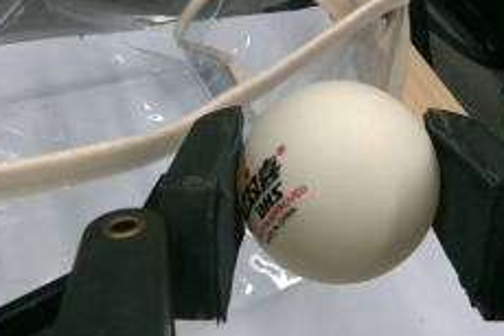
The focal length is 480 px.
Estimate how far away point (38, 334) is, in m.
0.064
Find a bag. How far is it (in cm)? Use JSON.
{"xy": [58, 20], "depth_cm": 37.6}
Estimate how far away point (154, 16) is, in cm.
39.9
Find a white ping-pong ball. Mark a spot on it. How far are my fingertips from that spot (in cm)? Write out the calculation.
Where the fingertips would meet: pixel (332, 145), depth ≈ 11.2 cm
White ping-pong ball: pixel (338, 181), depth ≈ 8.1 cm
Forward = object depth - fingertip depth = 8.1 - 11.2 = -3.1 cm
Right of the fingertips ≈ -0.1 cm
Down from the fingertips ≈ 0.4 cm
Straight-line distance = √(forward² + right² + down²) = √((-3.1)² + (-0.1)² + 0.4²) = 3.1 cm
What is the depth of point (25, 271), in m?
0.286
